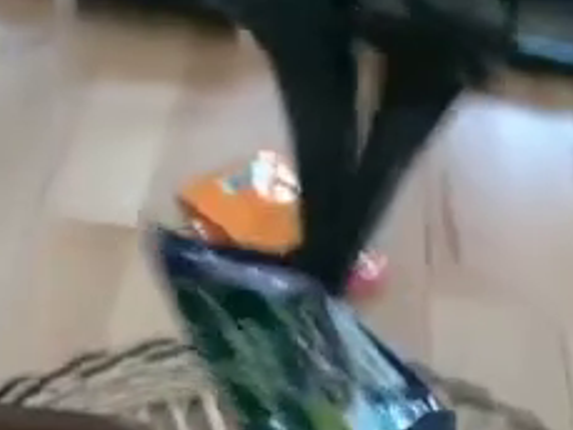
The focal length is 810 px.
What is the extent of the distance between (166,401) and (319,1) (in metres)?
0.187

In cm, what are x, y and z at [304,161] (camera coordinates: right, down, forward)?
(0.6, -1.4, 21.9)

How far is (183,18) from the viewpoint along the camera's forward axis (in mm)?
534

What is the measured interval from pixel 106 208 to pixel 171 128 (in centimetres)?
6.9

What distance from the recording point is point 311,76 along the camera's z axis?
214 mm

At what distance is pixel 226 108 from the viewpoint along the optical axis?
47.5 centimetres

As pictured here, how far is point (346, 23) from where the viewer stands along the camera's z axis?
0.688 feet

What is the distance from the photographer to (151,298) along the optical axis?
37.4 centimetres

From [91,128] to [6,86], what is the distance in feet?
0.174

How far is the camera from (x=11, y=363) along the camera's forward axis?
34.3cm

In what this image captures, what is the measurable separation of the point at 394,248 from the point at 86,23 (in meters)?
0.235

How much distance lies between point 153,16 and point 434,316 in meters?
0.270

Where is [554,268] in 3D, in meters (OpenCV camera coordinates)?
(0.140, 0.027, 0.409)

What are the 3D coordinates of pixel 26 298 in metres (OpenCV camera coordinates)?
(-0.108, 0.037, 0.368)

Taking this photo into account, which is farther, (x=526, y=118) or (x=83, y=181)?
(x=526, y=118)

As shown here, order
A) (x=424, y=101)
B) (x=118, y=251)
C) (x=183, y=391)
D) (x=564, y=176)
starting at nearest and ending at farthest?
(x=424, y=101)
(x=183, y=391)
(x=118, y=251)
(x=564, y=176)

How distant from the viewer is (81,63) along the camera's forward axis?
0.488m

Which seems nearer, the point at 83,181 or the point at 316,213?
the point at 316,213

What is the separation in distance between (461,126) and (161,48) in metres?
0.181

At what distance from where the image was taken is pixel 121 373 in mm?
341

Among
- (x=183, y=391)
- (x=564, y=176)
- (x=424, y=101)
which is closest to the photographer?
(x=424, y=101)

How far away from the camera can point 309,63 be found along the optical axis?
0.701 feet

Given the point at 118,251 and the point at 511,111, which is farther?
the point at 511,111
